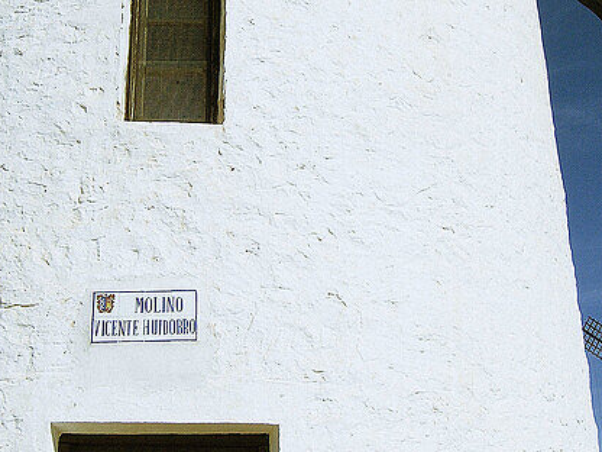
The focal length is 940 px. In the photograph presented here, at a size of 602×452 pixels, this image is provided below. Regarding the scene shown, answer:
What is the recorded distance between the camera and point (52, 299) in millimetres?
4797

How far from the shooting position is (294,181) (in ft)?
16.7

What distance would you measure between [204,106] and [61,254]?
121 cm

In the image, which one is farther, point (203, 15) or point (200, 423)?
point (203, 15)

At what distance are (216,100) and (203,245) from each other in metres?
0.94

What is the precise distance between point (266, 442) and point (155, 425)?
0.58 meters

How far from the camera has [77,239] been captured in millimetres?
4895

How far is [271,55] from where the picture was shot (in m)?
5.34

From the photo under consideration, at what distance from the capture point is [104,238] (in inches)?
193

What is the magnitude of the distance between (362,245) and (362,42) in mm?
1265

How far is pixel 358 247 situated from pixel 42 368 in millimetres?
1732

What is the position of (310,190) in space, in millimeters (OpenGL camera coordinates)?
(47, 198, -5114)

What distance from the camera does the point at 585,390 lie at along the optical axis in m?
6.01

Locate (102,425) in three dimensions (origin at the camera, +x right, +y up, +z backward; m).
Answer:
(-0.97, -0.96, -4.67)

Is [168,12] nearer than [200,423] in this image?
No

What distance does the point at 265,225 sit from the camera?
500 centimetres

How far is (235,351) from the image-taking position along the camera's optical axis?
15.7 feet

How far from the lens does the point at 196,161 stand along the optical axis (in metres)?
5.07

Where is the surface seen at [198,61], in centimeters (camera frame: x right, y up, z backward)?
(-61, 98, -551)

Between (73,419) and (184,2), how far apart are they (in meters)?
2.51
